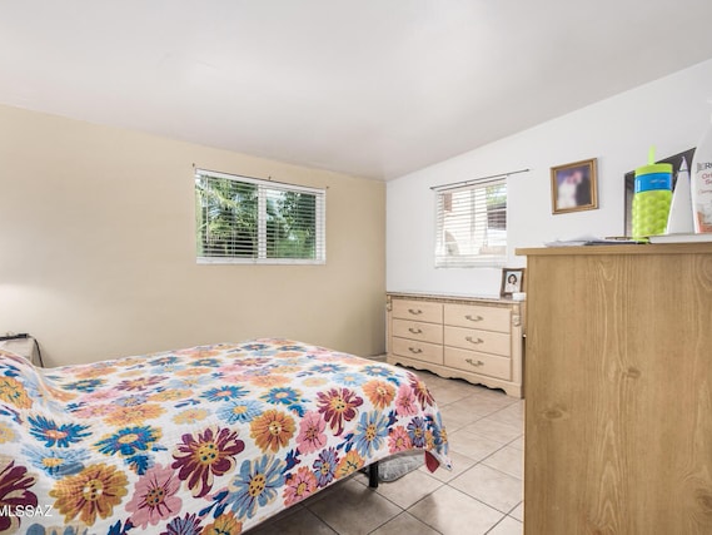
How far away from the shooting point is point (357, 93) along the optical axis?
8.78 feet

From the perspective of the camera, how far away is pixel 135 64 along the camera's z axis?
6.96 ft

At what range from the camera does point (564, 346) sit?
940mm

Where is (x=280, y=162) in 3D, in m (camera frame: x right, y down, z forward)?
(-0.76, -1.05, 3.77)

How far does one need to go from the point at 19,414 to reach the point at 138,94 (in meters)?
2.13

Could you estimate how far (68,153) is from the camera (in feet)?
8.64

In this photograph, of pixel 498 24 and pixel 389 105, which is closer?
pixel 498 24

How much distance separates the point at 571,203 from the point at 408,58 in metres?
1.94

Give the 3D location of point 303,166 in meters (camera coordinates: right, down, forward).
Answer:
(-0.55, -1.06, 3.93)

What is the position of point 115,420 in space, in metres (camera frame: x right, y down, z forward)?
(-0.81, 0.51, 1.25)

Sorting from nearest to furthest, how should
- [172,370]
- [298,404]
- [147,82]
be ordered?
[298,404] → [172,370] → [147,82]

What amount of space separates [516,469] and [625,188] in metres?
2.25

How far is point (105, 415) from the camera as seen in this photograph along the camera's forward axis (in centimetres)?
129

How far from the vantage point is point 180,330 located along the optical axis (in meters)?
3.15

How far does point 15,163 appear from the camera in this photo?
2.46 m

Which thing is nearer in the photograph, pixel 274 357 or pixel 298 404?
pixel 298 404

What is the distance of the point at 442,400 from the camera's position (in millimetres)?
3218

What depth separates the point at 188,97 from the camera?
2520 millimetres

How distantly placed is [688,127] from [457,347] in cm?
240

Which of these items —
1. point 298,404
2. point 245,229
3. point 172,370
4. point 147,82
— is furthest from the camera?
point 245,229

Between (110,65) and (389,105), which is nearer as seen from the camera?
(110,65)

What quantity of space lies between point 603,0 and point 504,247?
2159mm

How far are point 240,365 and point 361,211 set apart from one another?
2.84 meters
